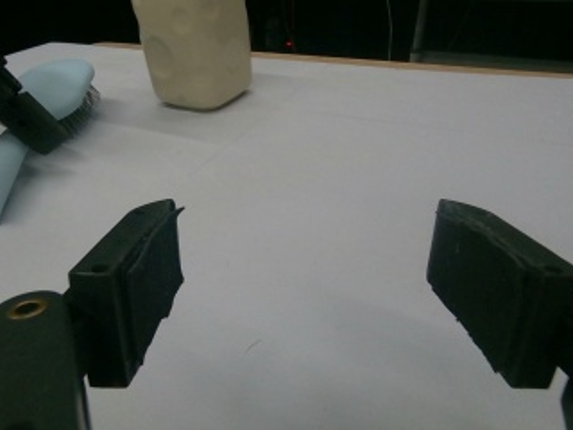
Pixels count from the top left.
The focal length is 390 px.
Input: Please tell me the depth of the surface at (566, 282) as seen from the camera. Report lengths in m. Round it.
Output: 0.07
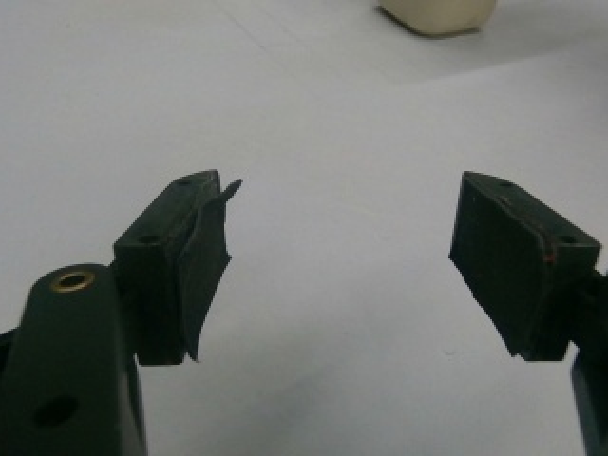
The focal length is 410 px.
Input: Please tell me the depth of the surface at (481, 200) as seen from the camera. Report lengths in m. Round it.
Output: 0.09
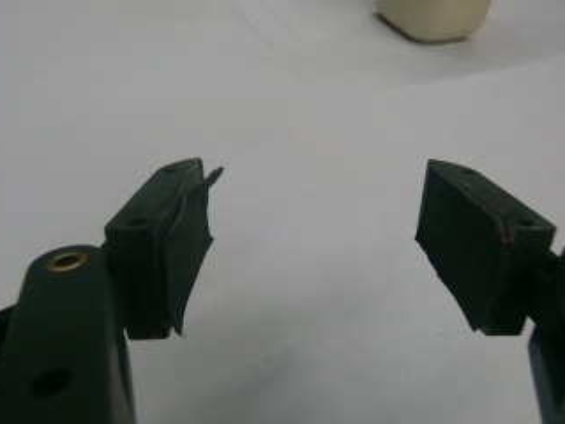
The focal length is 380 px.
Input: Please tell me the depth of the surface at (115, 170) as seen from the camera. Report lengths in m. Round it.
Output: 0.19
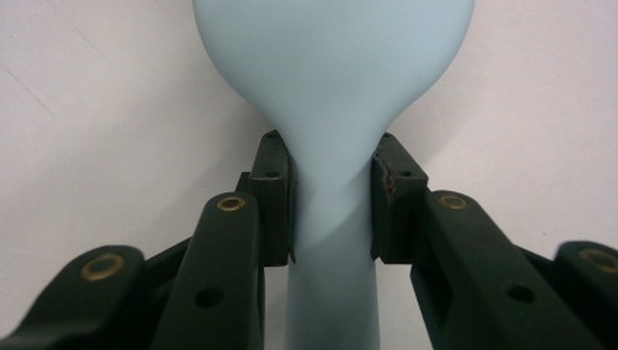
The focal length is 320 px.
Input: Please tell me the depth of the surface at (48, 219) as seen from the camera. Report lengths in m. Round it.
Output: 0.12
